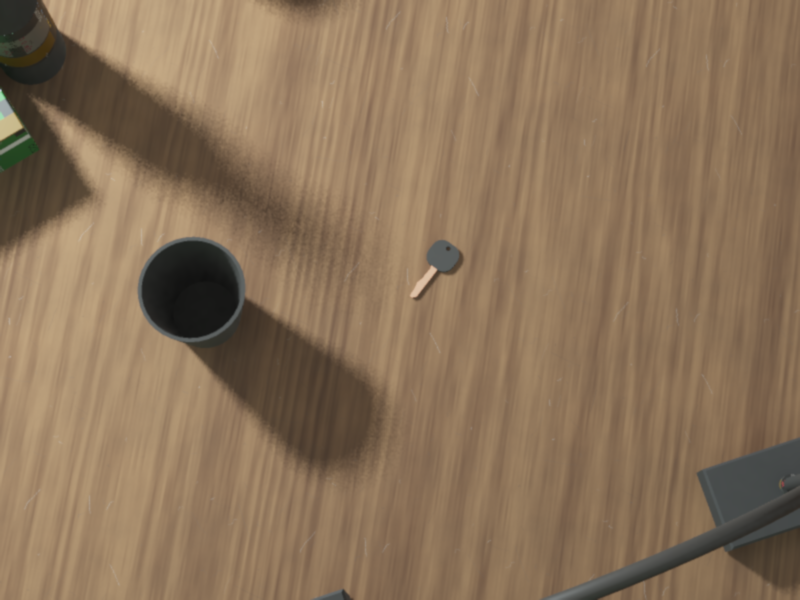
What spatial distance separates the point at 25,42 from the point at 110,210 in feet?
0.53

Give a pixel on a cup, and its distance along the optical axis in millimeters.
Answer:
(193, 291), 1355 millimeters

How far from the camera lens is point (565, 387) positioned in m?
1.34

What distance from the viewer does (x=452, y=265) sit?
1360mm

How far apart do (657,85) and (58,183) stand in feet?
1.74

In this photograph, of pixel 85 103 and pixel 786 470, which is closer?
pixel 786 470

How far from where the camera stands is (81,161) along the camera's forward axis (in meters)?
1.38

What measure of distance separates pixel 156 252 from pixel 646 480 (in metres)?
0.45

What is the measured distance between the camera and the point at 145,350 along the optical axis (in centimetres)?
134.8

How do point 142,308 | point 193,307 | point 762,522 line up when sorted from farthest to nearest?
point 193,307 > point 142,308 > point 762,522

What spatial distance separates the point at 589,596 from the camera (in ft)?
3.29

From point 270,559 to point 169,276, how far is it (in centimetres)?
24.8

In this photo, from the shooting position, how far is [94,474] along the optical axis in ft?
4.35

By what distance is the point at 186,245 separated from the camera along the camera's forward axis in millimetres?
1280

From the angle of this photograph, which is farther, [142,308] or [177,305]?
[177,305]

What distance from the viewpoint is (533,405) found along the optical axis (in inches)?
52.67

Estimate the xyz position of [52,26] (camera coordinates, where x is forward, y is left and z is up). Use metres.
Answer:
(1.350, 0.295, 0.233)

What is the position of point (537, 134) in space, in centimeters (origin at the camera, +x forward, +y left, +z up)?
(138.9, -12.0, 14.5)
